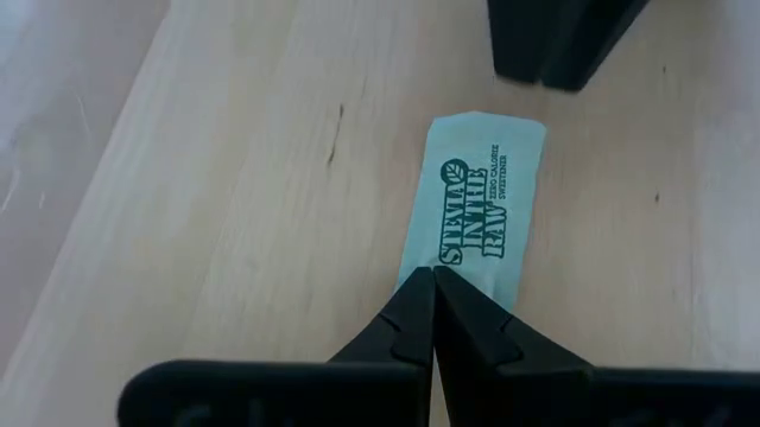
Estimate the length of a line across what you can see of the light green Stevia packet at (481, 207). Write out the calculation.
Actual size ≈ 3.2 cm
Opposite edges: (415, 195), (530, 216)
Size in the image = √((530 − 415)² + (216 − 195)²) = 117 px
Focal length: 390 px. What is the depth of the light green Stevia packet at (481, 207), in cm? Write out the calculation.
Depth = focal length × actual size ÷ size in the image = 390 × 3.2 ÷ 117 = 10.7 cm
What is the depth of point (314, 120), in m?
0.119
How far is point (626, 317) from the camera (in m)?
0.104
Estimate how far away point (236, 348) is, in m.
0.103
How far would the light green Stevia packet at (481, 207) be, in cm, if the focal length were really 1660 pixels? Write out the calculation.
Depth = focal length × actual size ÷ size in the image = 1660 × 3.2 ÷ 117 = 45.4 cm
